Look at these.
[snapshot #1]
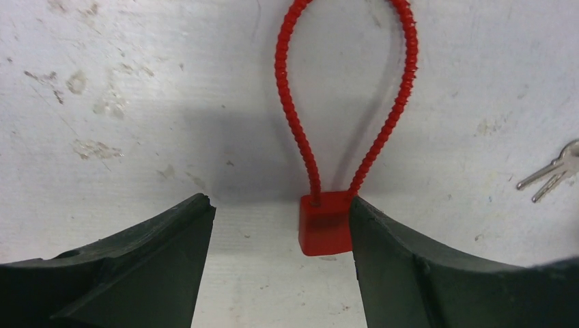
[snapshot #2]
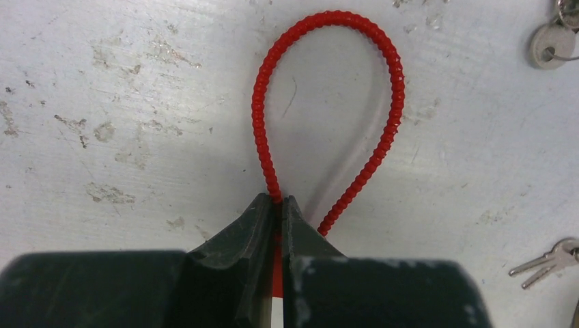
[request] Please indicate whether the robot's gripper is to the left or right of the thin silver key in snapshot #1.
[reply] Left.
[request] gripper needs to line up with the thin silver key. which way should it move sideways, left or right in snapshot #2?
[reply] Right.
